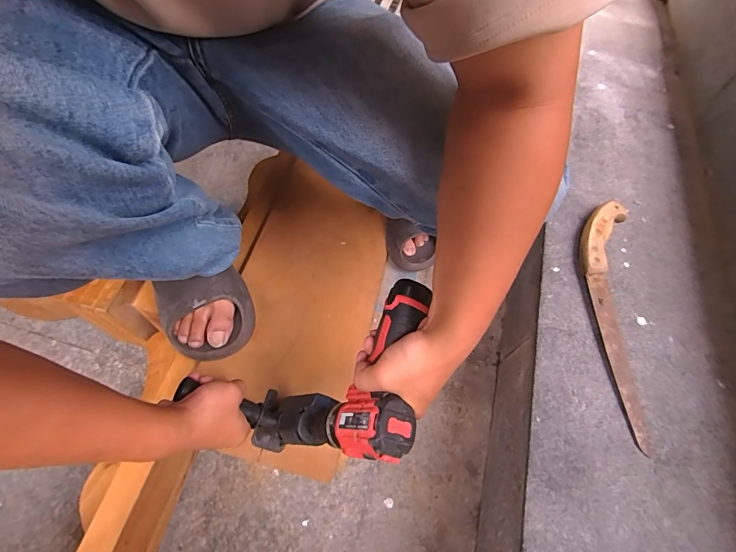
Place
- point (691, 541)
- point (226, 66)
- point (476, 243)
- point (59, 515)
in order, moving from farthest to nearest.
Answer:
point (59, 515), point (691, 541), point (226, 66), point (476, 243)

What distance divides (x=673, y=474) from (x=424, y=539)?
352 mm

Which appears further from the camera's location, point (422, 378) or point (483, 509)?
point (483, 509)

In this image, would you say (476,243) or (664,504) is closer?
(476,243)

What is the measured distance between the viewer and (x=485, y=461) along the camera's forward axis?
25.61 inches

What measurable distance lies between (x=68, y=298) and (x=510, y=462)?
681 millimetres

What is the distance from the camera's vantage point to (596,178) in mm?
749

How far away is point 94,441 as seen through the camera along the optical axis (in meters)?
0.31

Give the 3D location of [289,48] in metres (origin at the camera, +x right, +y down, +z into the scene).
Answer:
(-0.075, -0.216, 0.364)

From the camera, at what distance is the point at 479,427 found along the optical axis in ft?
2.22

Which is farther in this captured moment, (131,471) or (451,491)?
(451,491)

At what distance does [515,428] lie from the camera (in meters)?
0.57

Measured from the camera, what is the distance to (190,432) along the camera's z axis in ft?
1.28

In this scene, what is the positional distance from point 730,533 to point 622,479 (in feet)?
0.41

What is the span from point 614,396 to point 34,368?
648mm

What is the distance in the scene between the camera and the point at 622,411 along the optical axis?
1.691ft

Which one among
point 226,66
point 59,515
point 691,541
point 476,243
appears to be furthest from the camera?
point 59,515

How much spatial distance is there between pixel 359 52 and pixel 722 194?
2.477 feet

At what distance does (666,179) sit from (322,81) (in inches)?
29.52

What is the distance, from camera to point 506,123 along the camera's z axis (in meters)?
0.28

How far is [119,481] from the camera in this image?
462 millimetres

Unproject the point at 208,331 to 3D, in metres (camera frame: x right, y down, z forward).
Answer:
(-0.217, 0.075, 0.519)

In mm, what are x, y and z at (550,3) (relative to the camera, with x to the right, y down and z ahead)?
(92, -136, 192)
